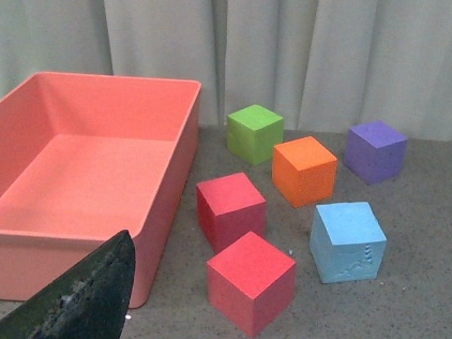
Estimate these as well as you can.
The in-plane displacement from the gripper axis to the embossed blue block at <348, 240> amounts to 2.7 in right and 8.1 in down.
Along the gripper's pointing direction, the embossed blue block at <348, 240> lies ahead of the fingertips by 9.9 in.
